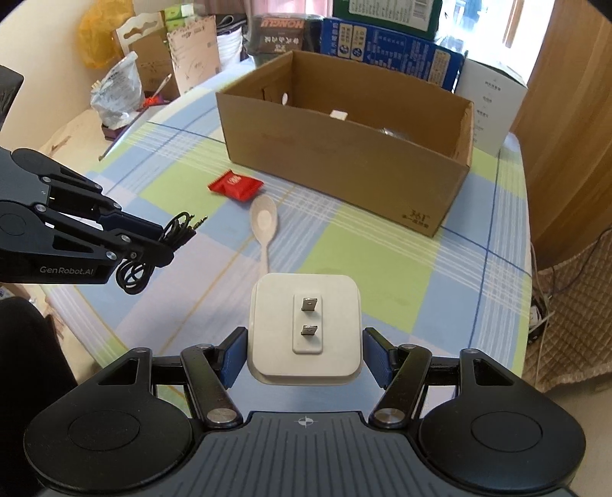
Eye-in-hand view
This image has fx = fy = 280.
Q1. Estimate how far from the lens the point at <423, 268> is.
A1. Its depth is about 335 millimeters.

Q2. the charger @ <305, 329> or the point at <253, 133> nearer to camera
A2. That's the charger @ <305, 329>.

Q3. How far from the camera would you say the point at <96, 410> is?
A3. It's about 49 millimeters away.

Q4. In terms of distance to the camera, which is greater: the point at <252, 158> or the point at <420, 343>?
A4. The point at <252, 158> is deeper.

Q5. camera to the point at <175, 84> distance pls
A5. Approximately 1013 millimeters.

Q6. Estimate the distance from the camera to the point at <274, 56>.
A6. Looks like 513 millimeters.

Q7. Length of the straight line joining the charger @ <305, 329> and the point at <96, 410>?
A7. Around 85 millimeters.

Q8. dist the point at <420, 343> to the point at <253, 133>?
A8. I'd say 335 millimeters.

